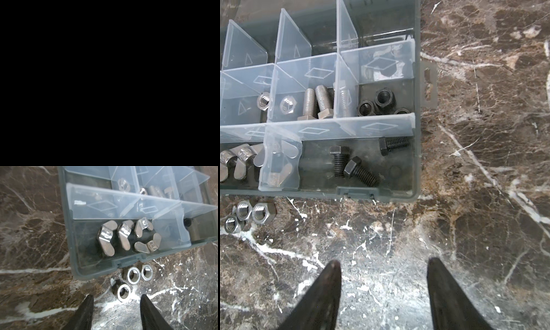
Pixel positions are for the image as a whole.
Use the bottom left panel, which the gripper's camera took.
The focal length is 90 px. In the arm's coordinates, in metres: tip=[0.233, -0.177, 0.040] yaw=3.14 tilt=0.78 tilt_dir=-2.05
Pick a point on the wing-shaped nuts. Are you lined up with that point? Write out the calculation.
Wing-shaped nuts: pixel (107, 234)
Spot straight below the gripper: (104, 292)
Error right in the picture ≈ -0.006 m (measured parallel to the ground, though from here the point appears right of the landing spot)
Error up in the picture ≈ 0.071 m
Picture right, in the arm's axes = (cos(yaw), sin(yaw)) = (cos(3.14), sin(3.14)) = (-1.000, 0.002)
Picture up, in the arm's axes = (-sin(yaw), cos(yaw)) = (-0.002, -1.000)
Move = error right × picture right + error up × picture up = -0.006 × (-1.000, 0.002) + 0.071 × (-0.002, -1.000) = (0.006, -0.071) m
Target = tip + move = (0.233, -0.177) + (0.006, -0.071) = (0.239, -0.248) m
Length of the move = √(0.006² + (-0.071)²) = 0.071 m
Lined up (within 0.02 m)? 0.071 ≥ 0.02, so no
